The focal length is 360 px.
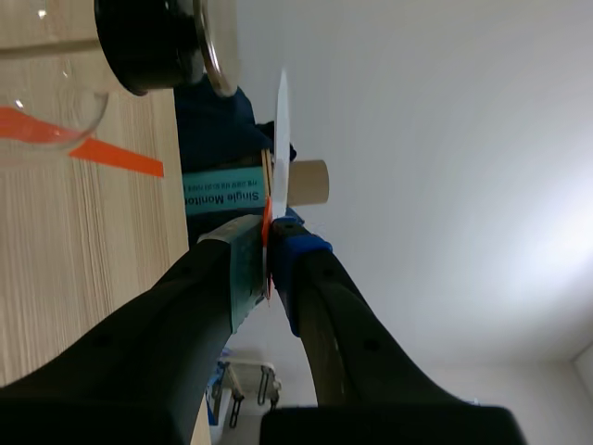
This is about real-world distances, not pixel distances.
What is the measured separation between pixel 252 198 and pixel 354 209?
73.7 centimetres

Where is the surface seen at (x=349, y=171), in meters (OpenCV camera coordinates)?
(0.150, -0.157, 1.150)

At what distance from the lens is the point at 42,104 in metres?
0.130

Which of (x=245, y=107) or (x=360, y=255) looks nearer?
(x=245, y=107)

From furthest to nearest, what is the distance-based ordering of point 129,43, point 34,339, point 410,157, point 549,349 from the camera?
point 549,349
point 410,157
point 34,339
point 129,43

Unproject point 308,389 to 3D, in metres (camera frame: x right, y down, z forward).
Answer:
(0.037, 1.091, 2.324)

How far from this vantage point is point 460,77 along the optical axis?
952 millimetres

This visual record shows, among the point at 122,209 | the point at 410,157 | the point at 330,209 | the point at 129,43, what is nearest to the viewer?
the point at 129,43

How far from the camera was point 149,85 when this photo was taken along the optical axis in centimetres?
13.5

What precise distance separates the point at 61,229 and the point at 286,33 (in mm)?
784

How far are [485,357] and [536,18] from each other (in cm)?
194.0

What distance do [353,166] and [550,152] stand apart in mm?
613

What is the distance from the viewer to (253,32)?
0.870 m

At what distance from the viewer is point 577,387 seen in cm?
214.8

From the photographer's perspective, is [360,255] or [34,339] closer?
[34,339]

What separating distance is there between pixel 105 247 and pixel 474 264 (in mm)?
1504

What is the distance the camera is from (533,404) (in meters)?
2.136

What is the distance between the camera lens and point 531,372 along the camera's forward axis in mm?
2242

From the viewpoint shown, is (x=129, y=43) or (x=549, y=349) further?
(x=549, y=349)

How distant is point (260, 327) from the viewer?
1.832m

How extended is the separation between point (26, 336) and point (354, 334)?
234 mm

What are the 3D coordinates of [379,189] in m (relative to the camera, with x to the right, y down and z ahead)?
(0.256, -0.103, 1.206)

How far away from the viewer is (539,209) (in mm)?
1278
